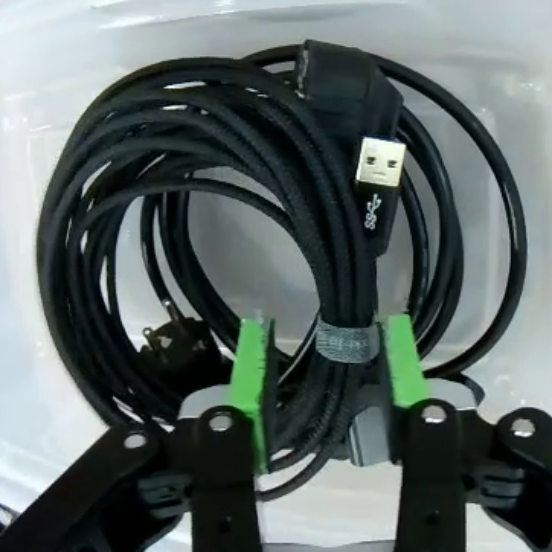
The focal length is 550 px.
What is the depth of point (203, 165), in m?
0.204
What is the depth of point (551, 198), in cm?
22.3
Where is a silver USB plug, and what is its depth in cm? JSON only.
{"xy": [377, 163], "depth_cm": 17.5}
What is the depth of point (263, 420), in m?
0.115
